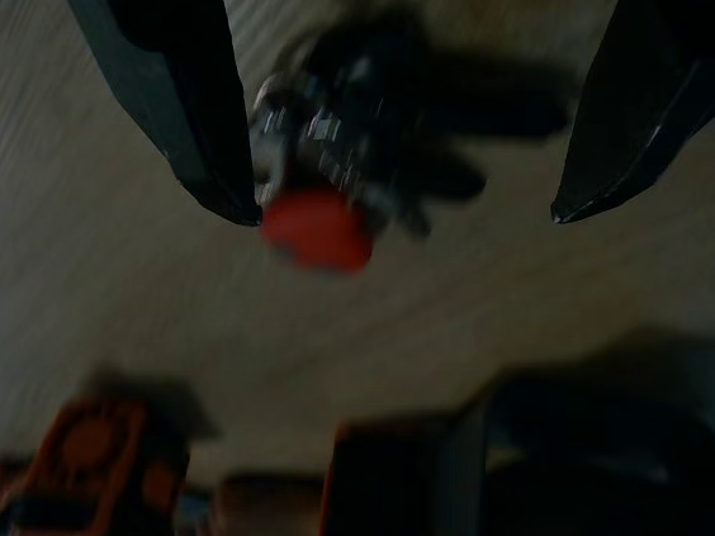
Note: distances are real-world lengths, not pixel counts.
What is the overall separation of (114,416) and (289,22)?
10.38 inches

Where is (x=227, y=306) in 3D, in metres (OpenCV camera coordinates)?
(-0.058, 0.017, 0.227)

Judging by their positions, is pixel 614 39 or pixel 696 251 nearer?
pixel 614 39

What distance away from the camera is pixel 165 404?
1.040 ft

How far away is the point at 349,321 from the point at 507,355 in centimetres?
7.8

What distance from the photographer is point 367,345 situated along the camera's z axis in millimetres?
243

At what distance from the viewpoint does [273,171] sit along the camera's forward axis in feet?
0.51

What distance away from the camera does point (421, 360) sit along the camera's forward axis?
0.817 ft

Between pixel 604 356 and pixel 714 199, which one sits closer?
pixel 714 199

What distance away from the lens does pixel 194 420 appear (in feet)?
1.08

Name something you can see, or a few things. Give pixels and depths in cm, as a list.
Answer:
- blurred keys [358,122]: 13.6 cm

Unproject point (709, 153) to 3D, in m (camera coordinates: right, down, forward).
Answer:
(0.103, -0.033, 0.145)

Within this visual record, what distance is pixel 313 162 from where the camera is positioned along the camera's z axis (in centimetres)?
15.1

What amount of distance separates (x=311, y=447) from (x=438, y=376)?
13.6cm

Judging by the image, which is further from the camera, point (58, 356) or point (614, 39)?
point (58, 356)

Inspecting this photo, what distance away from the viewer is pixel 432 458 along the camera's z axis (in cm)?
29.2

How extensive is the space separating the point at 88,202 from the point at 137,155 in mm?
33

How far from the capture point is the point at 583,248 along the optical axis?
0.18m
